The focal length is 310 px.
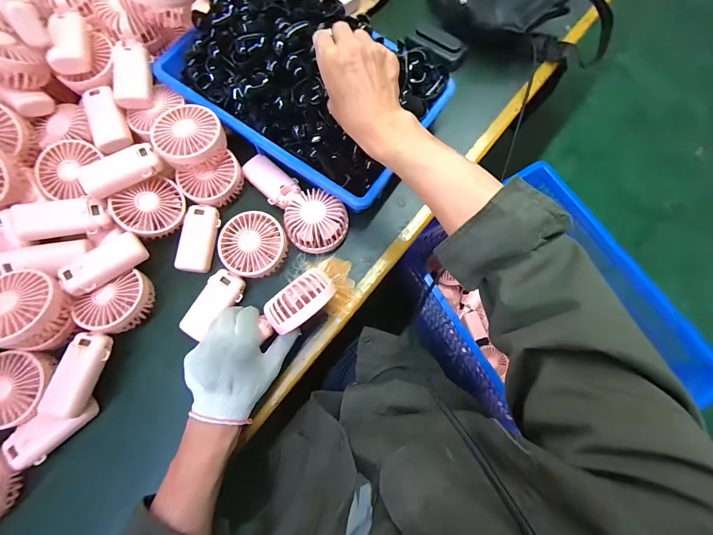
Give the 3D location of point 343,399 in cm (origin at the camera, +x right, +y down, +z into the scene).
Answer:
(-1.8, 18.6, 44.2)

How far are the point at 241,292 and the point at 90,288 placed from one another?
0.571ft

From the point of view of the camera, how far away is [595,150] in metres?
1.313

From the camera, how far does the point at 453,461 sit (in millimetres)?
237

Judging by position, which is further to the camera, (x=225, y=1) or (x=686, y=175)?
(x=686, y=175)

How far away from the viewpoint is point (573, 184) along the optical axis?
3.974 ft

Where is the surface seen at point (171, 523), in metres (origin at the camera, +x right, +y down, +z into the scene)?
(-0.182, 0.251, 0.307)

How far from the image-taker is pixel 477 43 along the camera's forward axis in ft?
1.760

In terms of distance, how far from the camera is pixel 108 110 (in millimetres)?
436

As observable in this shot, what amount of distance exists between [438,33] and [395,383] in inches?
22.38

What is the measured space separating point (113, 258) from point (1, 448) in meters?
0.249

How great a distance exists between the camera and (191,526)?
316mm

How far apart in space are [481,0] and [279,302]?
0.561 metres

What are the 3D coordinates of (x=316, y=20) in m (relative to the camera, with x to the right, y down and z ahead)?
(-0.056, -0.340, 0.432)

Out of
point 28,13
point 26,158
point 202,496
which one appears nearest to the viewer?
point 202,496

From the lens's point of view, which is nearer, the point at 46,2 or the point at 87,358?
the point at 87,358

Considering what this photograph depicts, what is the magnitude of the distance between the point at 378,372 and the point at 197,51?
0.530 m

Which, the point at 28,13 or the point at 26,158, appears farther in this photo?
the point at 26,158

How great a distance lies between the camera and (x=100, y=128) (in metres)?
0.432

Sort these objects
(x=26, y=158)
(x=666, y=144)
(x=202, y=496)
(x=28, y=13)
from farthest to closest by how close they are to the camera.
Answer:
(x=666, y=144)
(x=26, y=158)
(x=28, y=13)
(x=202, y=496)

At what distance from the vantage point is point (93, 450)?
1.320 ft

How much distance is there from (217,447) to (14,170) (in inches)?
16.59

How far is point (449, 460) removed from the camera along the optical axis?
23.9 cm
